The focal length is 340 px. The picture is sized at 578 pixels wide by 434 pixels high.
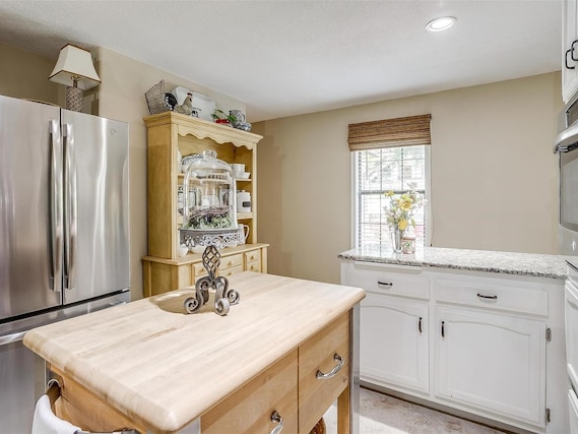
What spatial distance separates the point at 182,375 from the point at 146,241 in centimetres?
228

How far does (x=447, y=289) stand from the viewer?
217 centimetres

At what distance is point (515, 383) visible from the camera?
78.6 inches

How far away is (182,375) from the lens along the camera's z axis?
74 cm

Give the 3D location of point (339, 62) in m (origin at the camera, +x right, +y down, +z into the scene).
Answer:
(0.42, -1.26, 2.76)

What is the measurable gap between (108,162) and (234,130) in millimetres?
1352

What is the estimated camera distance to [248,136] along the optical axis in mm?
3376

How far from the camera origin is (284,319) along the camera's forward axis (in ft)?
3.54

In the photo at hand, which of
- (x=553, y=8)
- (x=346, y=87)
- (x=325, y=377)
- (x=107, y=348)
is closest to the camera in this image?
(x=107, y=348)

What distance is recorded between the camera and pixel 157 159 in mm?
2703

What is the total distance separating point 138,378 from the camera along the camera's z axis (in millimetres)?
727

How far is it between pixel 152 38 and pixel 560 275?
2907 mm

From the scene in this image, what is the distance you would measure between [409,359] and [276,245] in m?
2.62

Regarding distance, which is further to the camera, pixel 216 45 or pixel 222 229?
pixel 216 45

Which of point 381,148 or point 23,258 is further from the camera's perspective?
point 381,148

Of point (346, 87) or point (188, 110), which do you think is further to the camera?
point (346, 87)

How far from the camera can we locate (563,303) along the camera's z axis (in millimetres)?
1851

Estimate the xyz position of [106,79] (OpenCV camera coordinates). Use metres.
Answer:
(-1.37, -1.02, 2.49)

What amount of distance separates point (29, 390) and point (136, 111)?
6.62 feet

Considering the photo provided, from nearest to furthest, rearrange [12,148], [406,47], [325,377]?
[325,377] → [12,148] → [406,47]

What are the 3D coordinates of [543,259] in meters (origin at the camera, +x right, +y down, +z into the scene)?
(1.71, 0.29, 2.28)

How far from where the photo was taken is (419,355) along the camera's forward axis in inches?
89.6

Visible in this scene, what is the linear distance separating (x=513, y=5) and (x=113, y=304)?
2.99 metres
